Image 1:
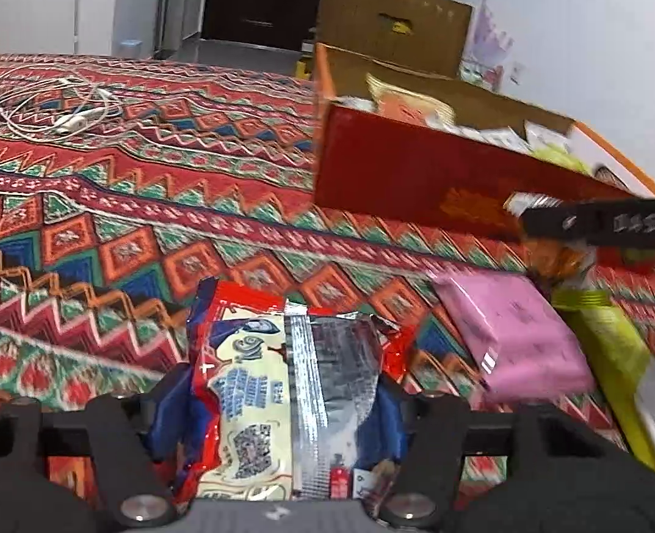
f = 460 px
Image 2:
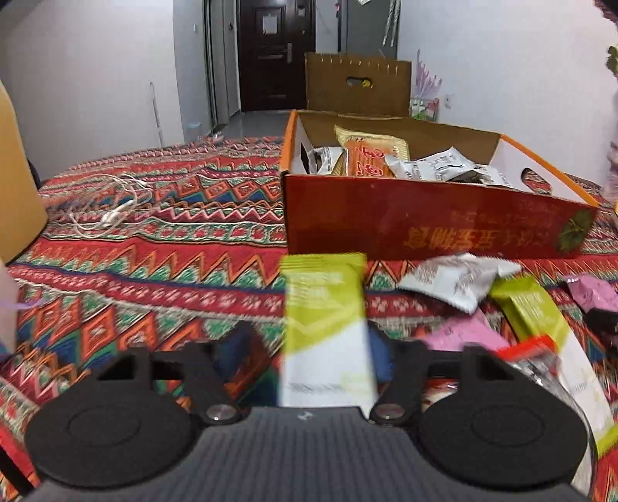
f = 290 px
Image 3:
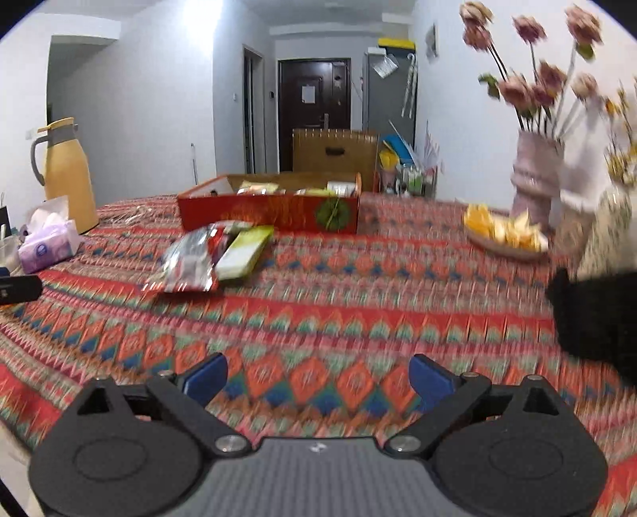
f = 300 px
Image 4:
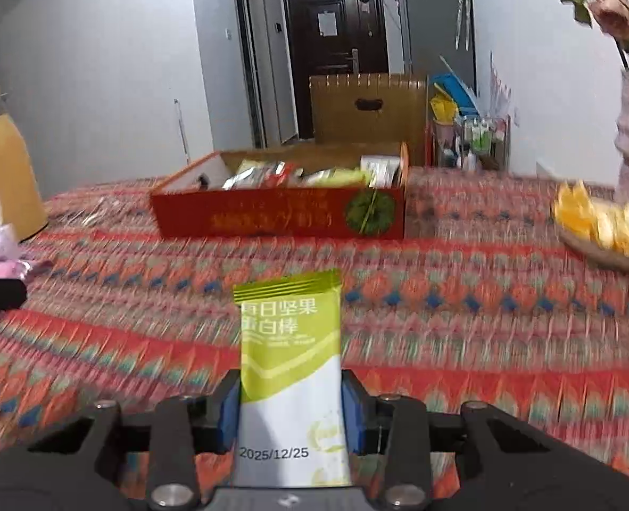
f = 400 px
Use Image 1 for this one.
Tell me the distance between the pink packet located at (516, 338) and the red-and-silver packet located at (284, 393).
It comes to 12 cm.
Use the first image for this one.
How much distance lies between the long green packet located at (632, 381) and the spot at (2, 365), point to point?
Roughly 29 cm in a straight line.
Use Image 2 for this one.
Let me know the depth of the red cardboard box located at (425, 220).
It's roughly 19 cm from the lens.
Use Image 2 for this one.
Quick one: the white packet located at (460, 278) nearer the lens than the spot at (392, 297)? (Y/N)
Y
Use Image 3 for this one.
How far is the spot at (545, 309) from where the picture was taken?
Its depth is about 30 cm.
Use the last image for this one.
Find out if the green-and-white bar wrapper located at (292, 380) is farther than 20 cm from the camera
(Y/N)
N
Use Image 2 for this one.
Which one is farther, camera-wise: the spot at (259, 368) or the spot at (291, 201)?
The spot at (291, 201) is deeper.
